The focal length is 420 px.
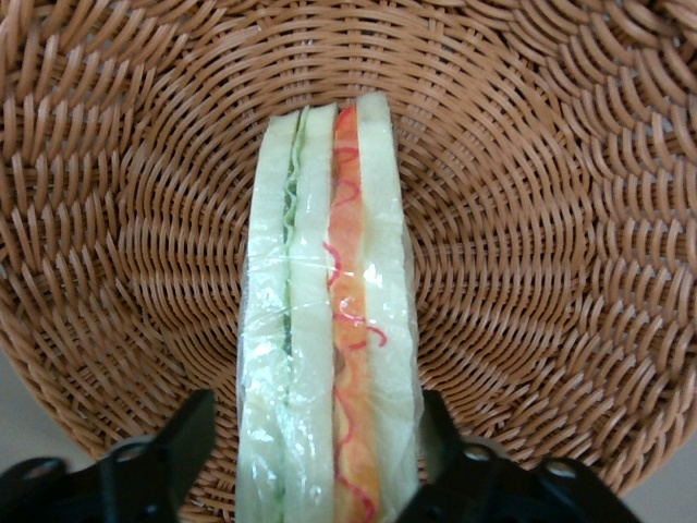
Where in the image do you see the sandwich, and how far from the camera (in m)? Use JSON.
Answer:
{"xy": [327, 328], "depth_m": 0.119}

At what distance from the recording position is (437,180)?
0.185 metres

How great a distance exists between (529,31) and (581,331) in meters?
0.129

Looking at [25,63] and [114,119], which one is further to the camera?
[114,119]

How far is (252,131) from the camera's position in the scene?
0.181 m

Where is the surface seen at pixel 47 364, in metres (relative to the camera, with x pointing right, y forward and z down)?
(-0.136, 0.187, 0.043)

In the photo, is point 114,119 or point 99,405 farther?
point 99,405

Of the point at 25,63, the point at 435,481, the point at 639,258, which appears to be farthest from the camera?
the point at 639,258

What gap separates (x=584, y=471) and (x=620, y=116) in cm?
12.1

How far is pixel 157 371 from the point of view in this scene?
0.220 metres

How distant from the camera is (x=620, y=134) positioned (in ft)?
0.510

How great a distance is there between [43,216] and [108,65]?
69 millimetres

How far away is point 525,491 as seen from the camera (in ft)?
0.332

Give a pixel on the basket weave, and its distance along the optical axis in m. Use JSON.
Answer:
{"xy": [523, 217], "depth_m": 0.182}

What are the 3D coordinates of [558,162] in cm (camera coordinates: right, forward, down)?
(8.5, 17.4, -4.3)

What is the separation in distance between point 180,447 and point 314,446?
0.139ft

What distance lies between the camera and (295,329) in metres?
0.120

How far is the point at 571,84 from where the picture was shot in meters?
0.157

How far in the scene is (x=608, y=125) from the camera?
0.155 m
